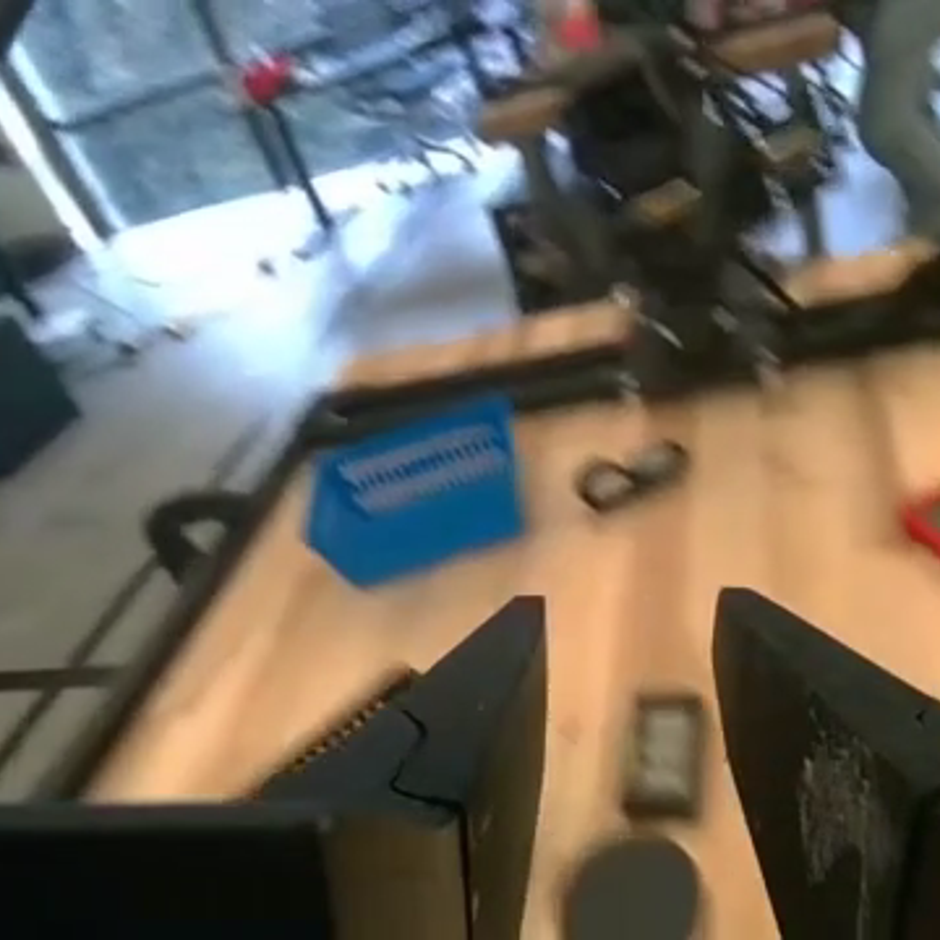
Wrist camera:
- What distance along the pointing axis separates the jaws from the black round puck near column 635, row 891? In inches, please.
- 4 inches
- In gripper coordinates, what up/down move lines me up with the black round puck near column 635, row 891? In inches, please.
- down by 6 inches
